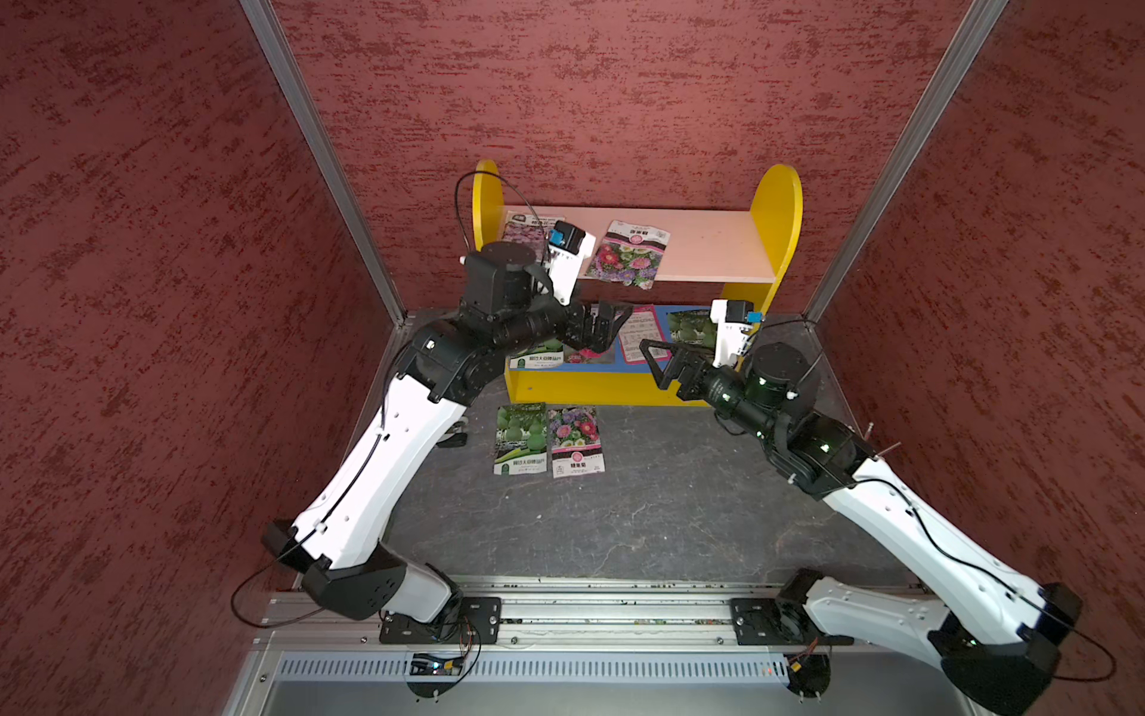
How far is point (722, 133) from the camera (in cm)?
87.5
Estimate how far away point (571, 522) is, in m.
0.87
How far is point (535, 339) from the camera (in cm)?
50.4
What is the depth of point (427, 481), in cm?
91.8
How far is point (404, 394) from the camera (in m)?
0.42
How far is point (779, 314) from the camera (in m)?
1.24
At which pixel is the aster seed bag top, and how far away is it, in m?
(576, 449), 0.955 m
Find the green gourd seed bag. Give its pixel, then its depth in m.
(520, 447), 0.965 m
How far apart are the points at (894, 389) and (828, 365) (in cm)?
25.0
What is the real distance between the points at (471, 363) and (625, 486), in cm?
59.6
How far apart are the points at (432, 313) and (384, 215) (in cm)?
29.9
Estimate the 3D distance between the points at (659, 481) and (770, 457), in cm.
46.2
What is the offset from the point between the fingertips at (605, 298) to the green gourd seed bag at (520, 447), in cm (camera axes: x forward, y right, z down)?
34.9, -17.4, 28.8
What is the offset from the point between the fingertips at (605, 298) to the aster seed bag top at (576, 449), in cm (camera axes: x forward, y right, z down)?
33.9, -5.0, 29.0
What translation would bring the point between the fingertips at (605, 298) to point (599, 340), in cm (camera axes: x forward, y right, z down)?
-8.0, -1.1, 6.3
